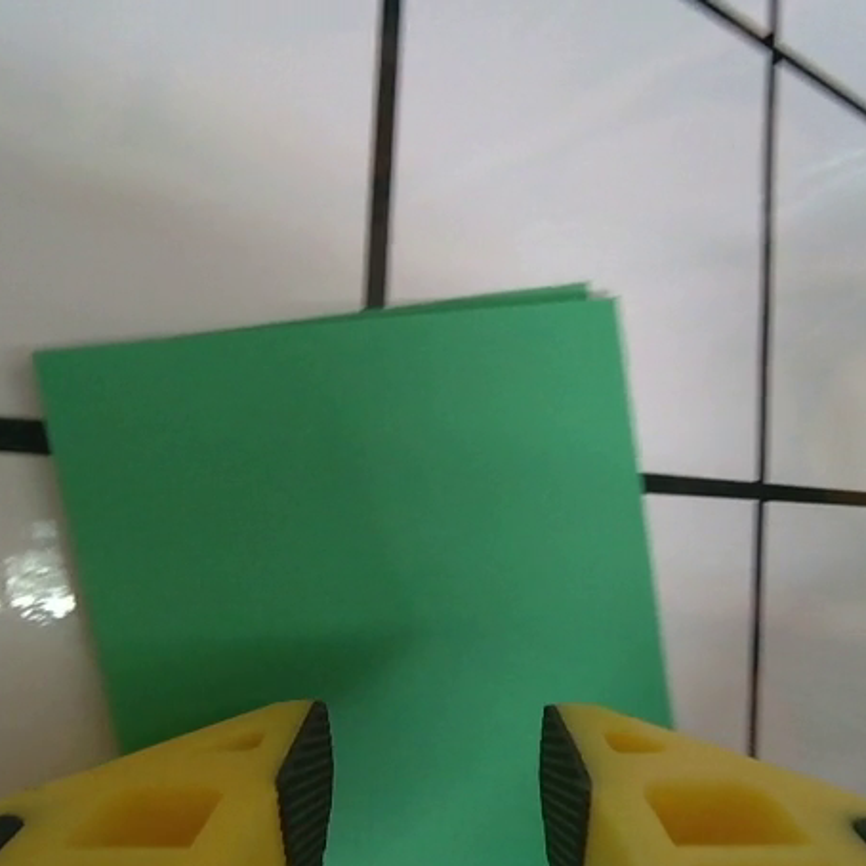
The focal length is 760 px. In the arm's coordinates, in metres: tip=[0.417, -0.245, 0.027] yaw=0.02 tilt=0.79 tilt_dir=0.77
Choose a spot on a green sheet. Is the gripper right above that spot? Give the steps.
Green sheet: at (367, 514)
Where the gripper would land: (368, 707)
Offset right in the image ≈ 0.000 m
Offset up in the image ≈ 0.028 m
Image right, in the arm's axes = (cos(yaw), sin(yaw)) = (cos(0.02), sin(0.02)) = (1.000, 0.020)
Image up, in the arm's axes = (-sin(yaw), cos(yaw)) = (-0.020, 1.000)
Move = offset right × image right + offset up × image up = 0.000 × (1.000, 0.020) + 0.028 × (-0.020, 1.000) = (-0.001, 0.028) m
New position = tip + move = (0.417, -0.245) + (-0.001, 0.028) = (0.416, -0.217) m
Length of the move = √((-0.001)² + 0.028²) = 0.028 m
Lined up (within 0.02 m)? 0.028 ≥ 0.02, so no
